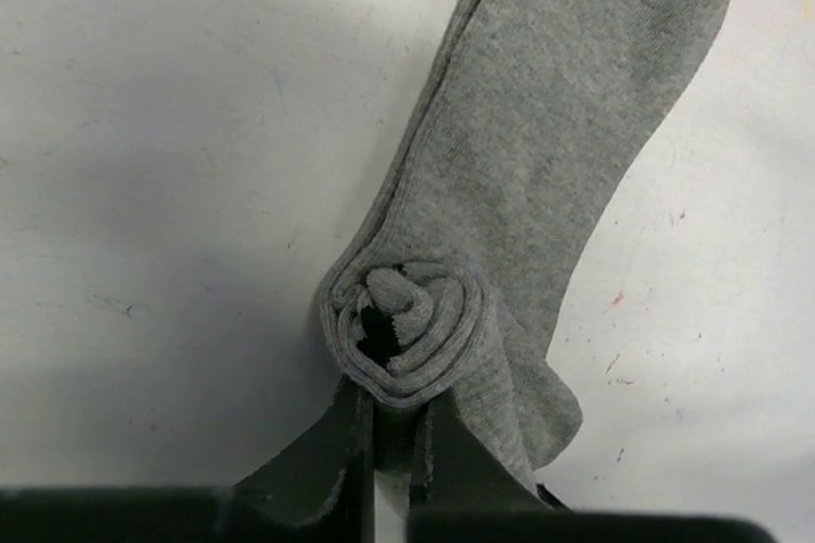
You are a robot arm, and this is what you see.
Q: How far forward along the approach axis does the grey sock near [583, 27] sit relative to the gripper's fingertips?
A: About 8.0 cm.
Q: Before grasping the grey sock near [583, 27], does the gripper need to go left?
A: No.
